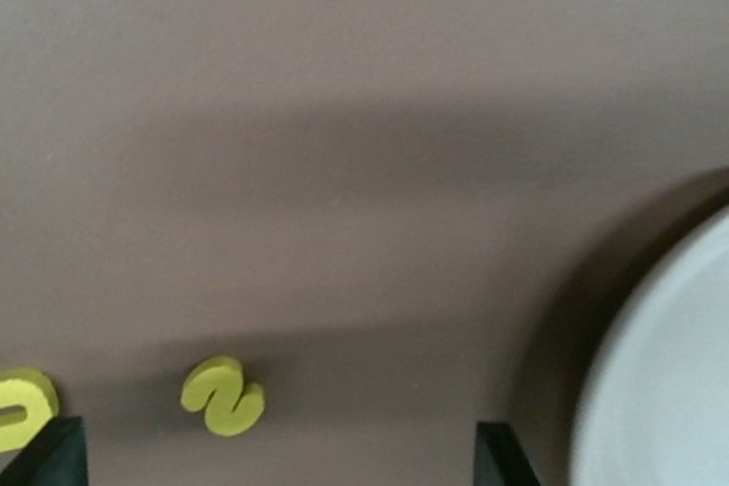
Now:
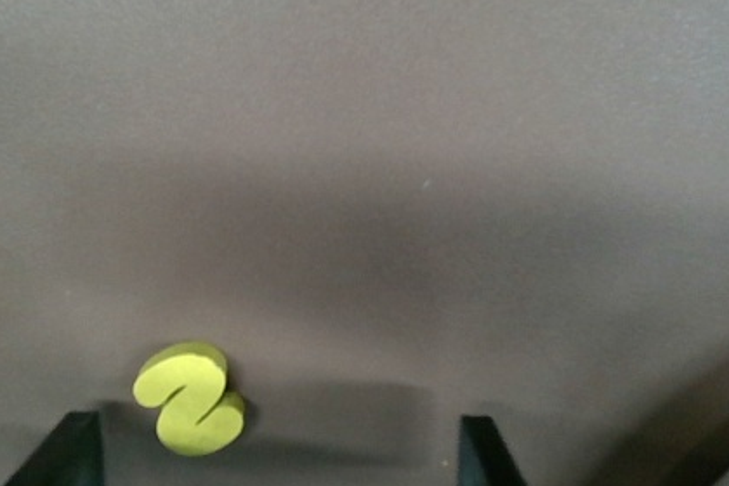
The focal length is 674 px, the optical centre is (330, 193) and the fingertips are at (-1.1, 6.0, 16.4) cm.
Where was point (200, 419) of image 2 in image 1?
[233, 408]
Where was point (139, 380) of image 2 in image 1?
[184, 395]
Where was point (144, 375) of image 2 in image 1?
[186, 391]
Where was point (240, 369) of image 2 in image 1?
[253, 365]
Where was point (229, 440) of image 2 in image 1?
[258, 416]
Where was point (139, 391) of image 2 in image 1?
[186, 402]
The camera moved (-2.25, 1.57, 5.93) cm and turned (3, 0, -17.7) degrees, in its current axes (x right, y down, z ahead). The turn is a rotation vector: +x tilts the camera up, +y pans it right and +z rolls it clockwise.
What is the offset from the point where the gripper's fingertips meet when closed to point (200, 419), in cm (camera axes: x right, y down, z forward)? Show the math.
Match in image 1: (233, 408)
Lens distortion: small
Without the rotation = (233, 408) rotated by (-3, 0, 17.7) degrees = (164, 406)
Disparity in x = 164 − 200 = -36 px
Pixels from centre = 164 − 330 = -166 px
Depth = (focal length × move right − pixels from centre × move ahead) / disparity = (674 × (-2.25) − (-166) × 5.93) / (-36) = (-1516.5 − (-984.38)) / (-36) = -532.12 / (-36) = 14.8 cm
Right of the camera = (x − centre x) × depth / focal length = (200 − 330) × 14.8 / 674 = -2.9 cm
Down from the camera = (y − centre y) × depth / focal length = (419 − 193) × 14.8 / 674 = 5.0 cm
Offset = (right, down, depth) − fingertips = (-2.9, 5.0, 14.8) − (-1.1, 6.0, 16.4) = (-1.8, -1.0, -1.6) cm
If I closed now, would that point be between the fingertips? maybe
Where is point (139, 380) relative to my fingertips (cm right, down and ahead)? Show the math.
Match in image 1: (184, 395)
Lens distortion: small
Without the rotation = (184, 395) rotated by (-3, 0, 17.7) degrees = (121, 378)
Disparity in x = 121 − 139 = -18 px
Pixels from centre = 121 − 330 = -209 px
Depth = (focal length × move right − pixels from centre × move ahead) / disparity = (674 × (-2.25) − (-209) × 5.93) / (-18) = (-1516.5 − (-1239.37)) / (-18) = -277.13 / (-18) = 15.4 cm
Right of the camera = (x − centre x) × depth / focal length = (139 − 330) × 15.4 / 674 = -4.4 cm
Down from the camera = (y − centre y) × depth / focal length = (380 − 193) × 15.4 / 674 = 4.3 cm
Offset = (right, down, depth) − fingertips = (-4.4, 4.3, 15.4) − (-1.1, 6.0, 16.4) = (-3.3, -1.7, -1.0) cm
If I closed now, would that point be between the fingertips? maybe
